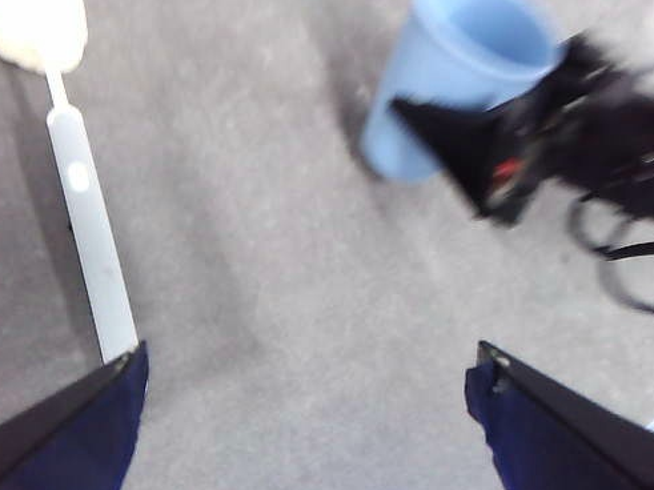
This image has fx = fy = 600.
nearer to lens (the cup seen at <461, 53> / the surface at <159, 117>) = The cup seen at <461, 53>.
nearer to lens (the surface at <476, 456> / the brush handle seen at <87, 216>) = The brush handle seen at <87, 216>.
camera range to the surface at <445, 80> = 33 cm.
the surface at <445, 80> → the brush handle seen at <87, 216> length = 21 cm.
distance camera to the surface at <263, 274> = 37 cm.
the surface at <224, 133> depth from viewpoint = 40 cm.
